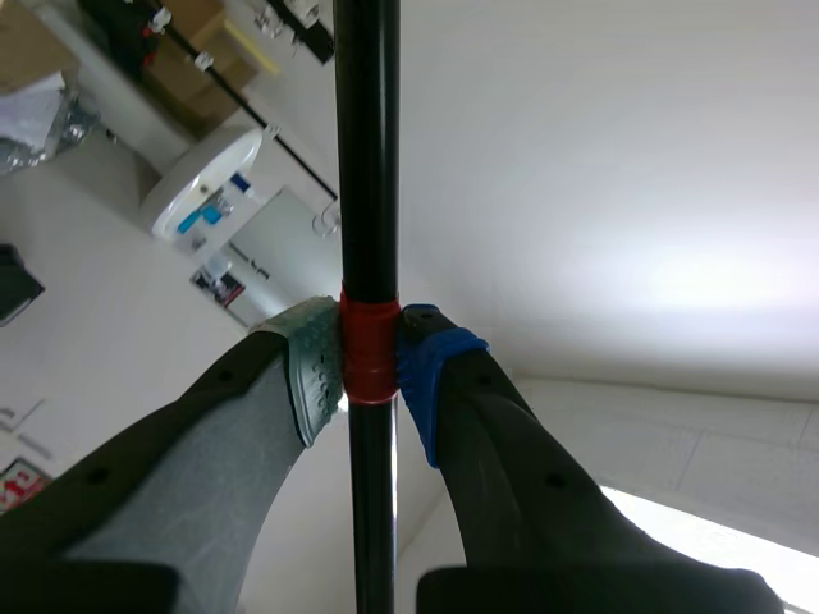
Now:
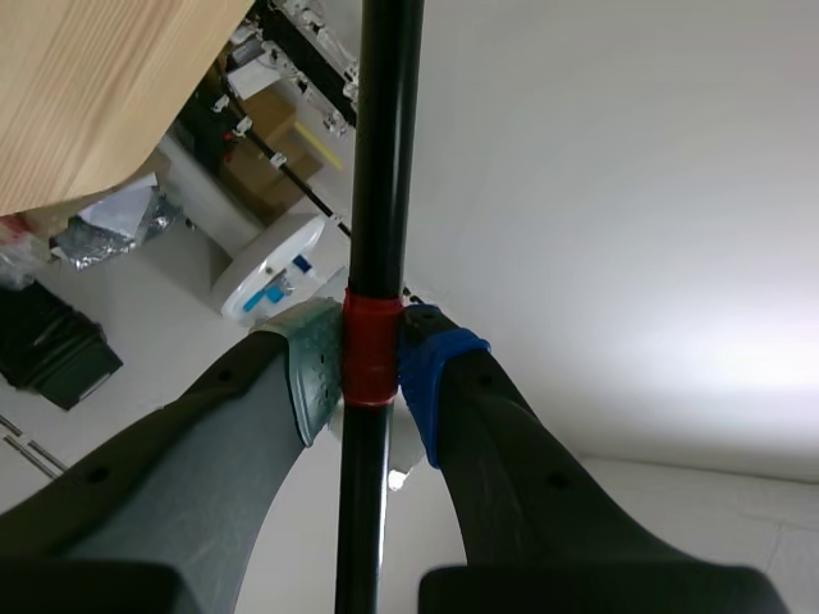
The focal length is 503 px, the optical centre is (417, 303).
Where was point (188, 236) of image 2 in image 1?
[109, 148]
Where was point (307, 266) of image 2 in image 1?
[246, 185]
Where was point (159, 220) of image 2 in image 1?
[73, 129]
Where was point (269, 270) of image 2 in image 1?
[204, 188]
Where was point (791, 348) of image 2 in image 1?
[723, 270]
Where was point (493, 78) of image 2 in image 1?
out of view
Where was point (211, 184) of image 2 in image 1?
[131, 90]
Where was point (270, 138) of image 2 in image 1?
[196, 38]
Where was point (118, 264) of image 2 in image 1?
[27, 177]
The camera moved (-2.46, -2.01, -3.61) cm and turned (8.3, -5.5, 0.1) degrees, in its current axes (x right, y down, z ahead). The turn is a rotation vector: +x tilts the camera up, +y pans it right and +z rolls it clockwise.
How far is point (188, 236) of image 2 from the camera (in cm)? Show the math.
Same point in image 1: (109, 148)
Lens distortion: small
With the camera's turn undone = (109, 148) rotated by (-8.3, 5.5, -0.1) degrees = (180, 231)
Disparity in x = 180 − 188 = -8 px, too small to triangulate
Depth ≈ 224.3 cm
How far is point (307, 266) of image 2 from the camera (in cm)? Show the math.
Same point in image 1: (246, 185)
Lens distortion: small
With the camera's turn undone = (246, 185) rotated by (-8.3, 5.5, -0.1) degrees = (301, 262)
Disparity in x = 301 − 307 = -6 px, too small to triangulate
Depth ≈ 242.8 cm
